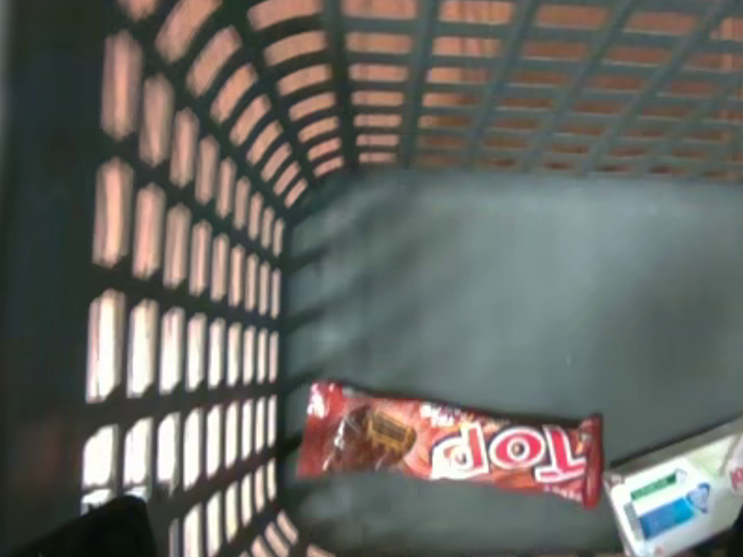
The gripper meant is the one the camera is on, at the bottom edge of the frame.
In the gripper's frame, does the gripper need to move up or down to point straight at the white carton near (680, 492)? down
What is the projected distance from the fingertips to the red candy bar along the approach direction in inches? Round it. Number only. 8
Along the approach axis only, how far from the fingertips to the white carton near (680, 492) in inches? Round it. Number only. 8
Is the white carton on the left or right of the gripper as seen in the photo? right
